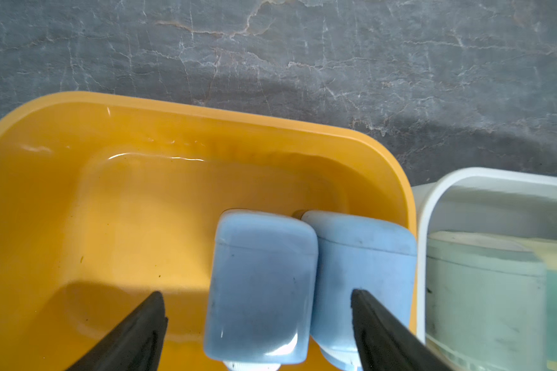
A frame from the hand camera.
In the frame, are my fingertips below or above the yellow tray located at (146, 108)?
Below
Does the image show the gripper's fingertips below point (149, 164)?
Yes
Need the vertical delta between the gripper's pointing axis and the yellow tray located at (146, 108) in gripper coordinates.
7.1 centimeters up
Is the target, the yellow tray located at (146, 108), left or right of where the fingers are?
Left
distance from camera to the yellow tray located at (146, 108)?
About 11.4 centimeters
